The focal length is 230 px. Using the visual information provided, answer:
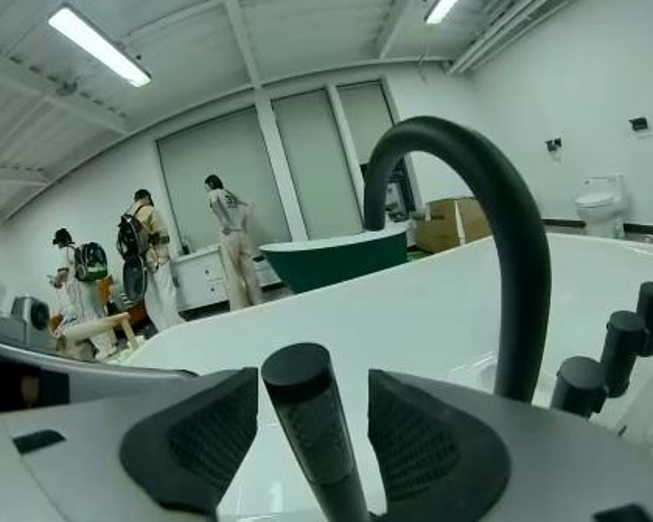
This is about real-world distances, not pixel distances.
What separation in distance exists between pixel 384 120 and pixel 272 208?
6.827 feet

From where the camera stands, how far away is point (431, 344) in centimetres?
82.1

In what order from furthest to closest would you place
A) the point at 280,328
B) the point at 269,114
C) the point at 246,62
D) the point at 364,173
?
the point at 364,173, the point at 269,114, the point at 246,62, the point at 280,328

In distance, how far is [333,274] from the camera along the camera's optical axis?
1759 millimetres

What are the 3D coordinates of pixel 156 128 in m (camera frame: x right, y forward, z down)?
(-2.399, 2.559, -1.887)

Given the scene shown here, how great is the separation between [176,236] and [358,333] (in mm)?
3069

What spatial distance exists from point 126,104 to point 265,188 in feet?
7.116

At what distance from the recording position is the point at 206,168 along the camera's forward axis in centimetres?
284.9

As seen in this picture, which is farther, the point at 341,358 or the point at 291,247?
the point at 291,247

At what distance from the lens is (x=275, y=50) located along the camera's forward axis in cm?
213.8

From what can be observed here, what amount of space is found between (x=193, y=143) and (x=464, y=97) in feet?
13.536

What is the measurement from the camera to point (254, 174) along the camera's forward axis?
2949 mm

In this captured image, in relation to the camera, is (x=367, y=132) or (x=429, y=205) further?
(x=367, y=132)

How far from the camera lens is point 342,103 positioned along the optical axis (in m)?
2.955

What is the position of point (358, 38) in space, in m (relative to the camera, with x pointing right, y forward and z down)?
(0.449, 2.240, -2.777)

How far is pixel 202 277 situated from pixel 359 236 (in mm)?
1827

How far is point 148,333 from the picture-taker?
91.74 inches

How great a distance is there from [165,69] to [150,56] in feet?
0.917

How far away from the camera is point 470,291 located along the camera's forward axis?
32.73 inches

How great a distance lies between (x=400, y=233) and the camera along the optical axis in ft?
6.107

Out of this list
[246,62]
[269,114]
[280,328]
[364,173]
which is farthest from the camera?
[364,173]

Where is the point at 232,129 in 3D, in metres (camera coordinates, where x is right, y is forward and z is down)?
(-1.275, 2.797, -1.807)
